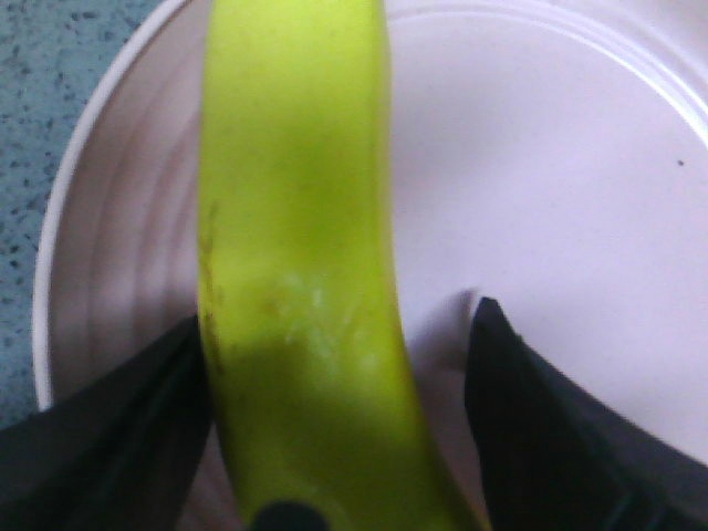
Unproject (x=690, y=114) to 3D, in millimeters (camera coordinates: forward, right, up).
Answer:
(144, 89, 33)

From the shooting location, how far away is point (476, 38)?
141 millimetres

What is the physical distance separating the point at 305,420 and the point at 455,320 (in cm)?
5.5

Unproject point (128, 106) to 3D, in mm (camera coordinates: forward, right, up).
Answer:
(112, -46, 27)

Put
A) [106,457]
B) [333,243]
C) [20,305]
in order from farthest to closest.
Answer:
[20,305], [333,243], [106,457]

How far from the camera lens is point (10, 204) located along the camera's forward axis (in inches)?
5.27

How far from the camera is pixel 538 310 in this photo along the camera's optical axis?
138 millimetres

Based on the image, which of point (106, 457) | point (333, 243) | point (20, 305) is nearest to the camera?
point (106, 457)

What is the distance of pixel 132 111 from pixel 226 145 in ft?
0.094

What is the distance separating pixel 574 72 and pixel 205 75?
0.097m

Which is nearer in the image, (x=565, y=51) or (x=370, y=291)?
(x=370, y=291)

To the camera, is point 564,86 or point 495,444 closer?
point 495,444

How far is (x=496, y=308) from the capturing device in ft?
0.410

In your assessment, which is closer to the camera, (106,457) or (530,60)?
(106,457)

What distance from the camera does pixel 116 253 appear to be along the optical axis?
11.4 centimetres

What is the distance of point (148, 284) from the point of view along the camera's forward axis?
12.0 cm

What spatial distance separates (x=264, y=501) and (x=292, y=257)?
0.142ft

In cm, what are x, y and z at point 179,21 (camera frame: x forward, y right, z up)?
(11.5, -3.7, 4.6)

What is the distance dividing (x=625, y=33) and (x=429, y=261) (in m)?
0.078

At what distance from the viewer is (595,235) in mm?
142

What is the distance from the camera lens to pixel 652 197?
14.4cm

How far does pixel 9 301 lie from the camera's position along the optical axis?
13.1 centimetres

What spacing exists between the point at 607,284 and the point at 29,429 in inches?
5.06
